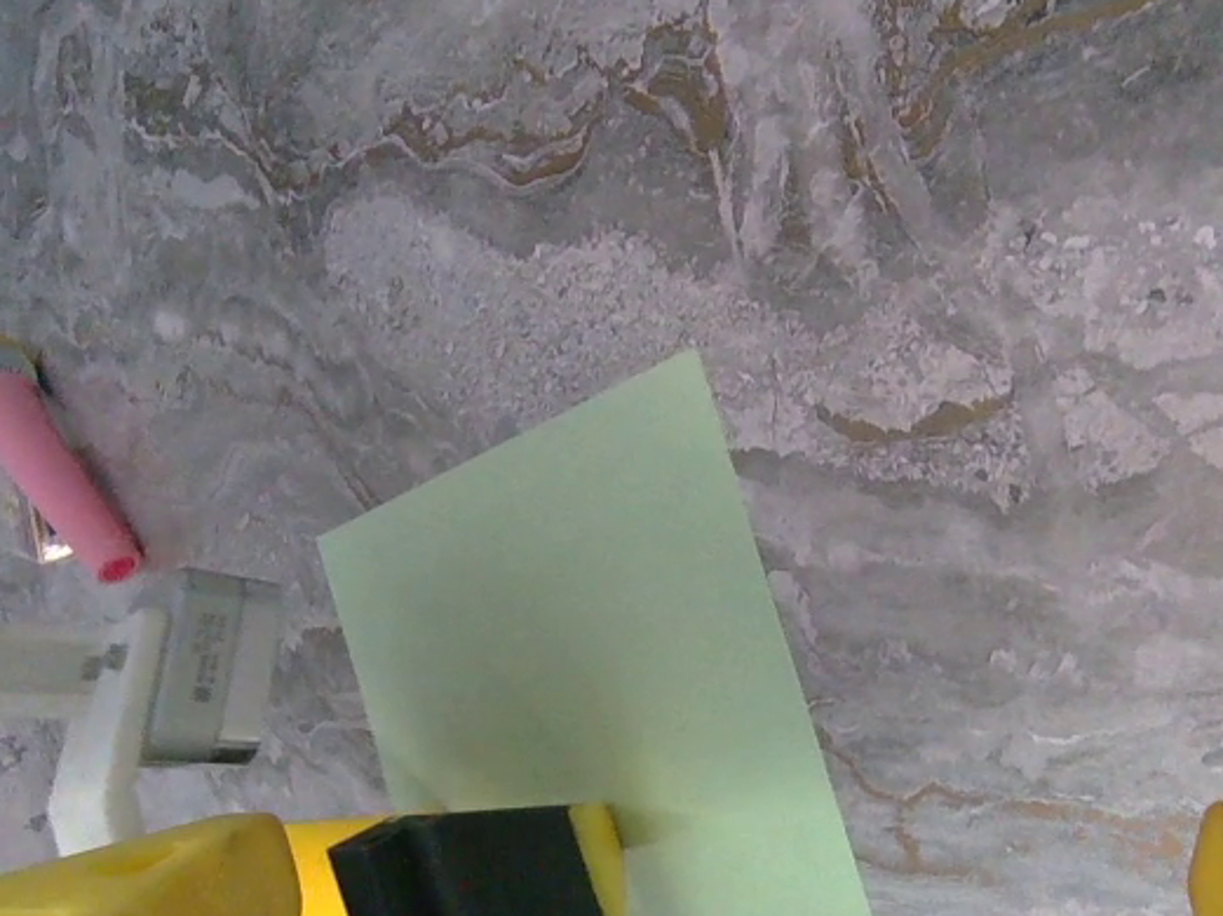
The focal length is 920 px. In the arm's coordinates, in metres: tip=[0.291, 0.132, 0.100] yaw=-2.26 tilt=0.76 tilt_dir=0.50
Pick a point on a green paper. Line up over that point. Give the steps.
Green paper: pixel (557, 609)
Spot straight below the gripper: (1070, 639)
Error right in the image ~ -0.136 m
Error up in the image ~ -0.017 m (measured in the arm's xy plane; from this camera angle, the point appears above the landing spot)
Image right, in the arm's axes = (cos(yaw), sin(yaw)) = (cos(-2.26), sin(-2.26)) = (-0.636, -0.772)
Image up, in the arm's axes = (-sin(yaw), cos(yaw)) = (0.772, -0.636)
Move = error right * image right + error up * image up = -0.136 * (-0.636, -0.772) + (-0.017) * (0.772, -0.636) = (0.073, 0.116) m
New position = tip + move = (0.291, 0.132) + (0.073, 0.116) = (0.364, 0.248) m
Length of the move = sqrt(0.073**2 + 0.116**2) = 0.137 m
Lined up to begin with (within 0.02 m)? 0.137 >= 0.02, so no
